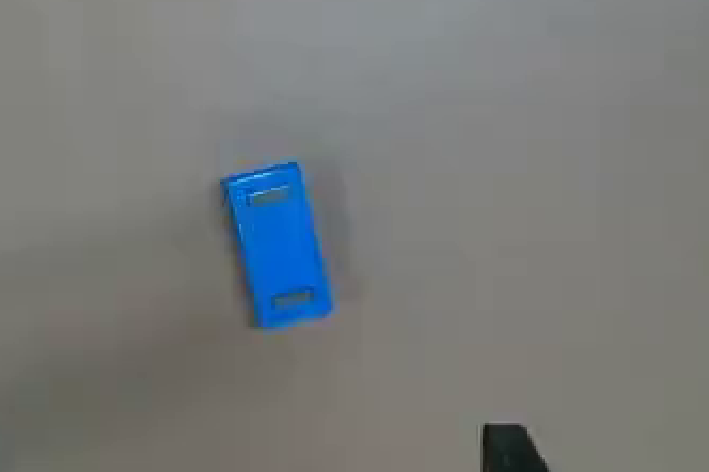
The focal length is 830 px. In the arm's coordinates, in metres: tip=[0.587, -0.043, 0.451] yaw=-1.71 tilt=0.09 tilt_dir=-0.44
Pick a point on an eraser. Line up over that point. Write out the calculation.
Eraser: pixel (278, 242)
Going straight down, the gripper lands at: (265, 204)
Error right in the image ≈ 0.009 m
Error up in the image ≈ -0.026 m
Image right, in the arm's axes = (cos(yaw), sin(yaw)) = (cos(-1.71), sin(-1.71)) = (-0.139, -0.990)
Image up, in the arm's axes = (-sin(yaw), cos(yaw)) = (0.990, -0.139)
Move = error right × image right + error up × image up = 0.009 × (-0.139, -0.990) + (-0.026) × (0.990, -0.139) = (-0.027, -0.005) m
New position = tip + move = (0.587, -0.043) + (-0.027, -0.005) = (0.560, -0.048) m
Distance to move = √((-0.027)² + (-0.005)²) = 0.027 m
Lined up already (within 0.02 m)? 0.027 ≥ 0.02, so no
